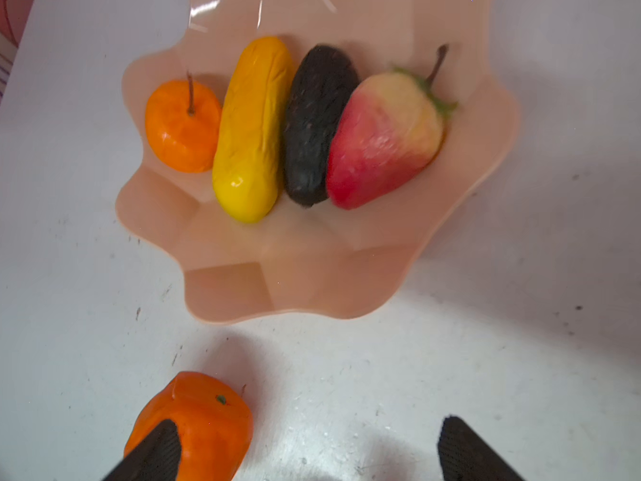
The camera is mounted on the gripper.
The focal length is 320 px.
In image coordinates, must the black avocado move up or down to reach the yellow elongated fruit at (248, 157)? down
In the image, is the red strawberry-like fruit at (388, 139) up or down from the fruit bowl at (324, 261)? up
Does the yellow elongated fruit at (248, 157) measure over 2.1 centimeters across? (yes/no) yes
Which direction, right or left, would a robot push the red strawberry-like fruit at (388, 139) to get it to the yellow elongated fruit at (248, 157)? left
